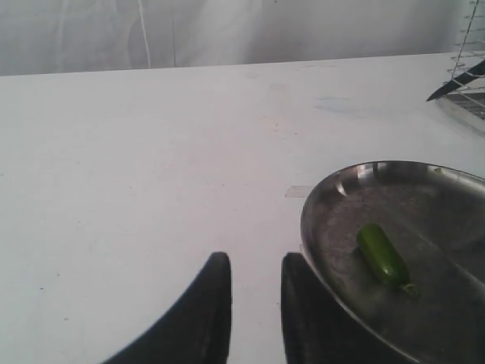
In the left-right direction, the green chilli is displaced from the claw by 10.1 cm right.
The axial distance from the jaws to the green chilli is 17.2 cm.
